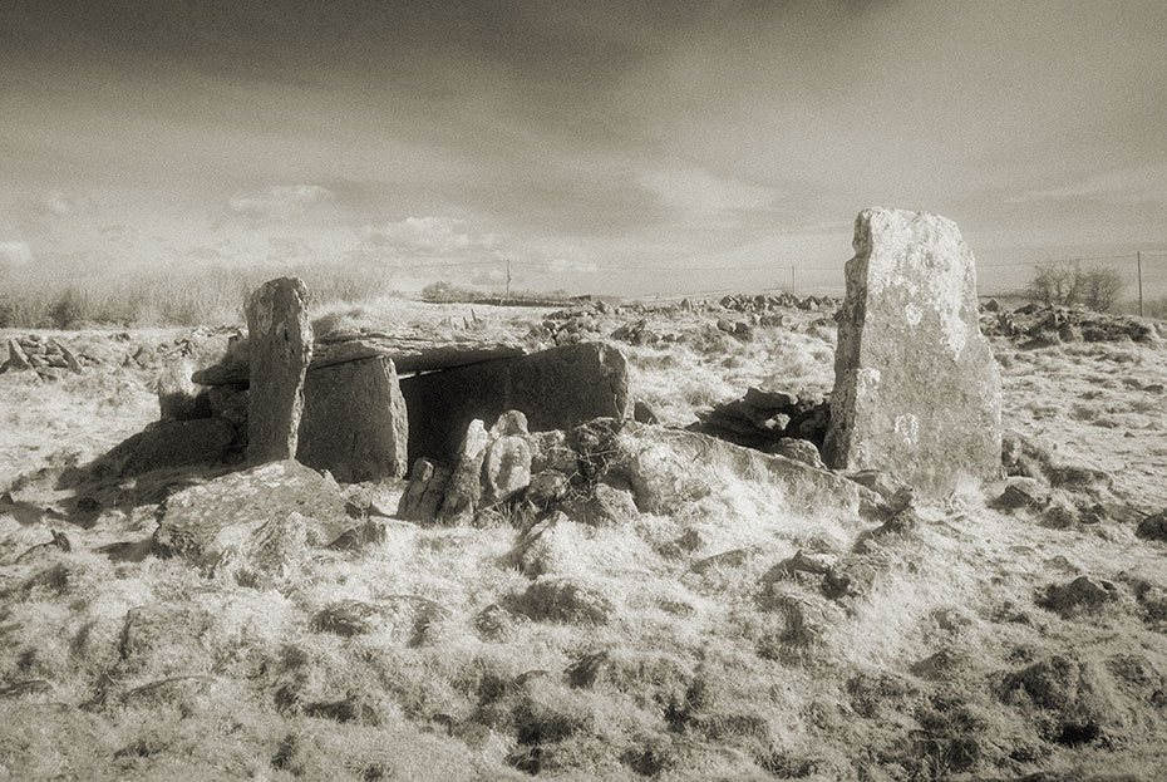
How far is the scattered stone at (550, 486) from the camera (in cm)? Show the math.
Edges: (555, 470), (539, 507)
Actual span ~ 26.2 cm
Span in the image = sqrt((555 - 539)**2 + (507 - 470)**2) = 40 px
Focal length ~ 830 px
Depth = focal length * actual span / span in the image = 830 * 26.2 / 40 = 543.6 cm
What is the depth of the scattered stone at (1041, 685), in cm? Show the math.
Edges: (1002, 682), (1081, 682)
Actual span ~ 30.7 cm
Span in the image = 1081 - 1002 = 79 px
Depth = focal length * actual span / span in the image = 830 * 30.7 / 79 = 322.5 cm
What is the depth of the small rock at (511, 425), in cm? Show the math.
Edges: (490, 431), (528, 431)
Actual span ~ 28.4 cm
Span in the image = 528 - 490 = 38 px
Depth = focal length * actual span / span in the image = 830 * 28.4 / 38 = 620.3 cm
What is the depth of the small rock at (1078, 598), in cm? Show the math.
Edges: (1037, 603), (1116, 588)
Actual span ~ 40.3 cm
Span in the image = sqrt((1116 - 1037)**2 + (603 - 588)**2) = 80 px
Depth = focal length * actual span / span in the image = 830 * 40.3 / 80 = 418.1 cm
